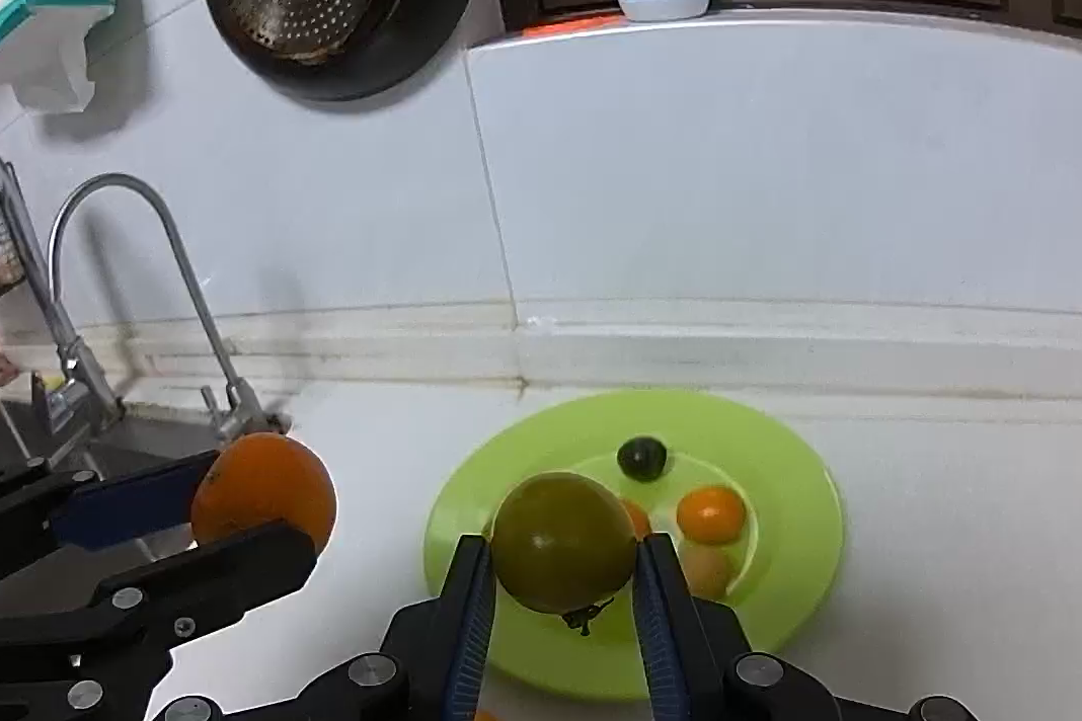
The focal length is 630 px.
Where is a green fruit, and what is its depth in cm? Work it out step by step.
Position in the image: (562, 545)
Endpoints: (530, 610), (597, 481)
Span in the image = √((597 - 530)² + (610 - 481)²) = 145 px
True span ≈ 2.7 cm
Distance = focal length × true span / span in the image = 630 × 2.7 / 145 = 11.7 cm
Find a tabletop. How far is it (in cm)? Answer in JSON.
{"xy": [1011, 601], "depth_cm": 23.6}
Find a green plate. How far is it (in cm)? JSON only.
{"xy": [798, 489], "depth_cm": 31.1}
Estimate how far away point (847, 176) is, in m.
0.34
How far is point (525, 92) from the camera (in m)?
0.36
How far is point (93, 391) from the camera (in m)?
0.54
